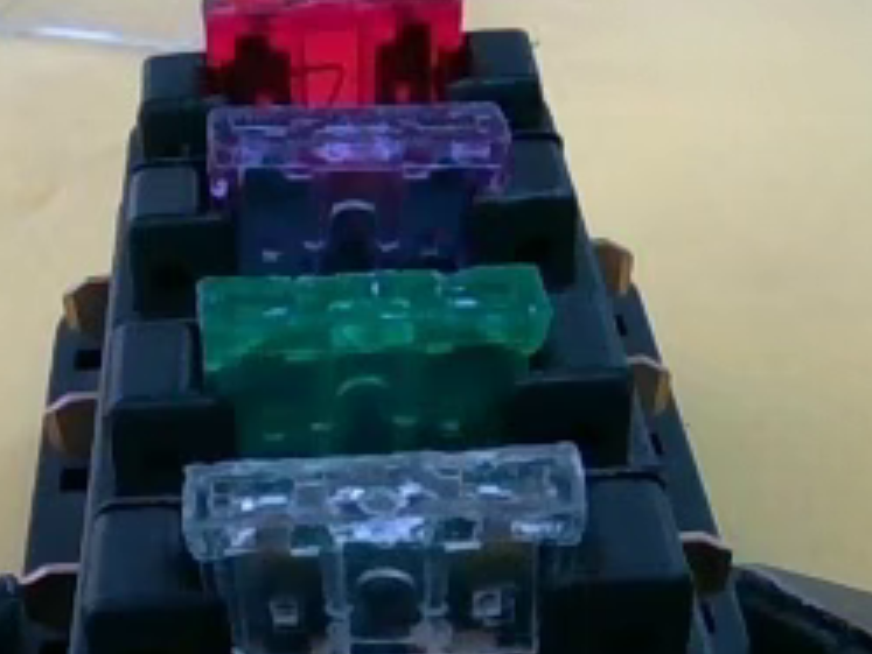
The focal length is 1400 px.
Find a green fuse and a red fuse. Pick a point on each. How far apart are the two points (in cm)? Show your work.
Green fuse: at (330, 365), depth: about 8.6 cm
Red fuse: at (316, 43), depth: about 11.9 cm
Gap across the image: about 3.1 cm
Depth gap = 11.9 - 8.6 = 3.3 cm
Distance = sqrt(gap across the image^2 + depth gap^2) = sqrt(3.1^2 + 3.3^2) = 4.5 cm
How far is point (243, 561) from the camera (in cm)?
7.3
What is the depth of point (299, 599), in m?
0.074
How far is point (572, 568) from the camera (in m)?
0.074
